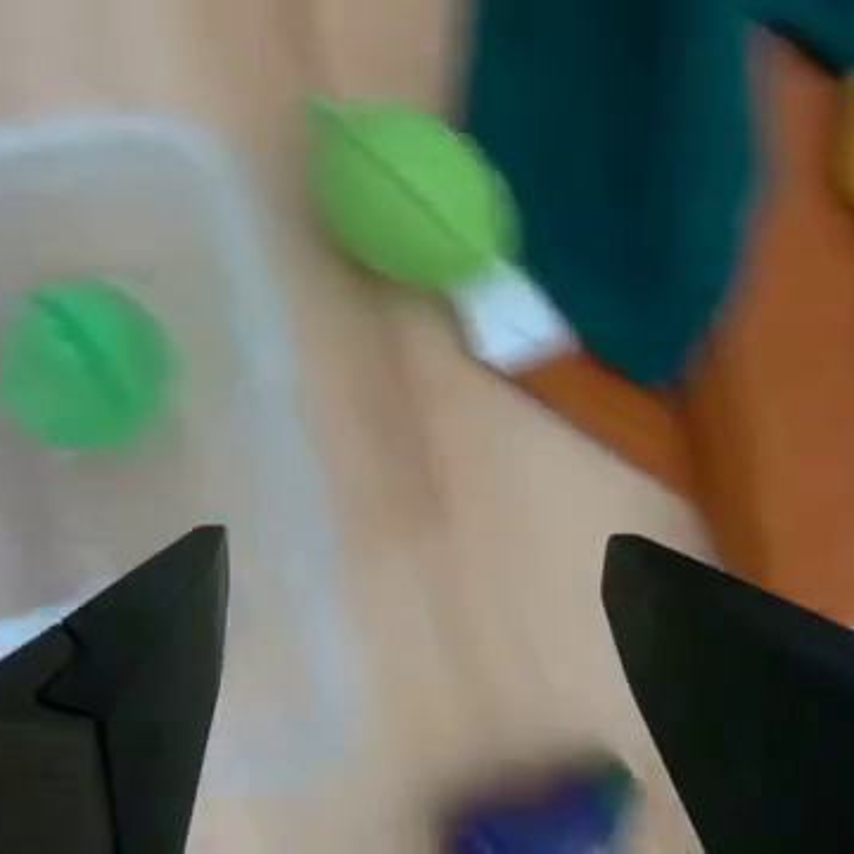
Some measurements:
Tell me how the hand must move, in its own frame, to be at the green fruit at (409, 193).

10 mm to the right, 42 mm up, 140 mm forward

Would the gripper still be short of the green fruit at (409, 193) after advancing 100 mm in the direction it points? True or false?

true

